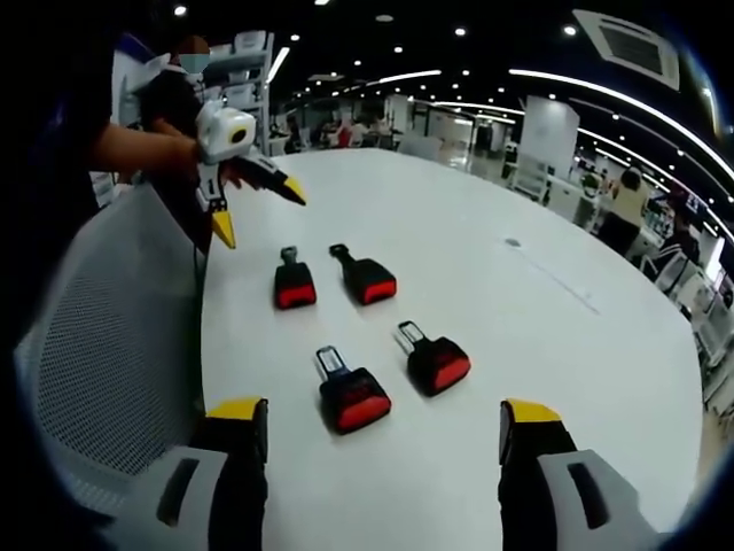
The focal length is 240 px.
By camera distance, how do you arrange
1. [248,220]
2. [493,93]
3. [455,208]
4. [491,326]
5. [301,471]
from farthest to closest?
1. [493,93]
2. [455,208]
3. [248,220]
4. [491,326]
5. [301,471]

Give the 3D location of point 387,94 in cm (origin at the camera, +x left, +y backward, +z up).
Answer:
(-32.7, -524.1, 525.3)

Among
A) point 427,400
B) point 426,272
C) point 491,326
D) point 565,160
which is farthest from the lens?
point 565,160

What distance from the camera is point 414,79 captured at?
4.808m

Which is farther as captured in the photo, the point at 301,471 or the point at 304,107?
the point at 304,107

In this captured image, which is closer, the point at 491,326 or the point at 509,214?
the point at 491,326

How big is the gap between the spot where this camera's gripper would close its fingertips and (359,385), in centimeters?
7.4

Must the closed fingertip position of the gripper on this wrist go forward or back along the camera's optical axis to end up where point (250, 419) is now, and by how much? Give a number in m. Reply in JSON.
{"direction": "back", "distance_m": 0.044}

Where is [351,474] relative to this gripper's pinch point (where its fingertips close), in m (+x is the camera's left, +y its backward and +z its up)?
(0.023, -0.025, -0.090)

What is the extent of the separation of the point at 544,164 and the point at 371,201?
3195 millimetres

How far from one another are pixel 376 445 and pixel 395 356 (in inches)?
3.93

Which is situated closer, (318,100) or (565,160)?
(565,160)

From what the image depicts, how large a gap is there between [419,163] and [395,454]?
53.61 inches

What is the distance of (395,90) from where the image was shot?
5.129 meters

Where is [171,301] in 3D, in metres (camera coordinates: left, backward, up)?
(0.275, -0.243, -0.023)

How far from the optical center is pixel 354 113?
5.477 metres

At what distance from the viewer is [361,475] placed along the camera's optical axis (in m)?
0.150

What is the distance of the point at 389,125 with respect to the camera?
5.290 metres

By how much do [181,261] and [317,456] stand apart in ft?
1.184

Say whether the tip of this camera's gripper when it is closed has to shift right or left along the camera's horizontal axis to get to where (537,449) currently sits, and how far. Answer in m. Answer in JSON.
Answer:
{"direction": "right", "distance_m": 0.055}

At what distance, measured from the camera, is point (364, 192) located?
0.693 m

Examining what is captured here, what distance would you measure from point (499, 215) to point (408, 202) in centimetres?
28.2

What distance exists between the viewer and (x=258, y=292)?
1.037 feet

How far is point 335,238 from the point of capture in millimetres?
449

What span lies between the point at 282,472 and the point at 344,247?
1.135 feet

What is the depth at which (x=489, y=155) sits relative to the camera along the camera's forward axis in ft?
16.486

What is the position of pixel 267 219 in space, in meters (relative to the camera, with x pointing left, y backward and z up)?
(0.250, -0.513, 0.150)
